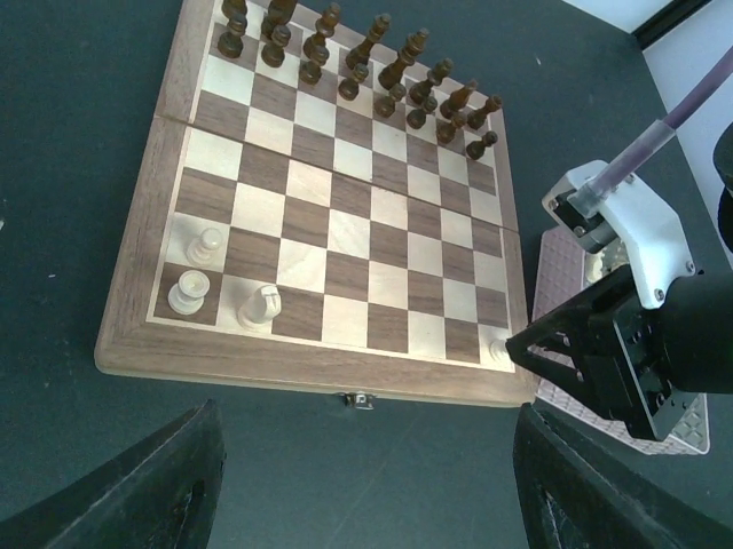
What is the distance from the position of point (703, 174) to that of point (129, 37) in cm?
81.1

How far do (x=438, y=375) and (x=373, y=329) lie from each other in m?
0.06

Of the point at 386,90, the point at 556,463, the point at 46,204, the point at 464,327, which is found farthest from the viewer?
the point at 386,90

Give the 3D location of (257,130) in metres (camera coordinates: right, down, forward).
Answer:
(-0.071, -0.094, 0.287)

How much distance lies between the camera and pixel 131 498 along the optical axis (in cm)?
6.0

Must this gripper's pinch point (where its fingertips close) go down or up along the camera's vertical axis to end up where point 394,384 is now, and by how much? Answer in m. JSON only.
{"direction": "down", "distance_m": 0.034}

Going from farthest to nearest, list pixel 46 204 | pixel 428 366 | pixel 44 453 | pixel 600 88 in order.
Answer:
pixel 600 88, pixel 428 366, pixel 46 204, pixel 44 453

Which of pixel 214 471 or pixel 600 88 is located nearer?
pixel 214 471

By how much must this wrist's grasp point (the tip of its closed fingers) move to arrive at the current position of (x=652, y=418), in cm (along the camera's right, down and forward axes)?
(13.0, 3.1, 10.8)

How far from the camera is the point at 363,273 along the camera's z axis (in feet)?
0.96

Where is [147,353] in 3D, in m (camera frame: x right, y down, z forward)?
(-0.107, 0.037, 0.217)

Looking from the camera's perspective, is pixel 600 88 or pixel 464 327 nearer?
pixel 464 327

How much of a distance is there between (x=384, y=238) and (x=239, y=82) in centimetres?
14.0

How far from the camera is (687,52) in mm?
736

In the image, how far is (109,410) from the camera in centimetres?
22.2

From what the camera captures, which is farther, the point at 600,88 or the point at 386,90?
the point at 600,88

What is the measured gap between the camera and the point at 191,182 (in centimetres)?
25.5

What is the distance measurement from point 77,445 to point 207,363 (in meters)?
0.07

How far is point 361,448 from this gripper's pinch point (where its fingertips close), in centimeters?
20.0

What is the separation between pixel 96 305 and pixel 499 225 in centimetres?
29.5

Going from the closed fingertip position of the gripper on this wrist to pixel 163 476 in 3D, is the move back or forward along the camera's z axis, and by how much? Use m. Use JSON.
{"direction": "back", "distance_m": 0.027}

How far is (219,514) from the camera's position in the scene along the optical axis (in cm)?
23.1

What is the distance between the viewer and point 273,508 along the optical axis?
24.5cm

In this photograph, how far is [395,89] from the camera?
332mm

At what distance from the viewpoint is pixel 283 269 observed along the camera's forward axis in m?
0.27

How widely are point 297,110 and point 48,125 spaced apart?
147 millimetres

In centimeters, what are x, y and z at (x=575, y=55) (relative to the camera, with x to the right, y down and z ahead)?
(28.6, -30.7, 61.3)
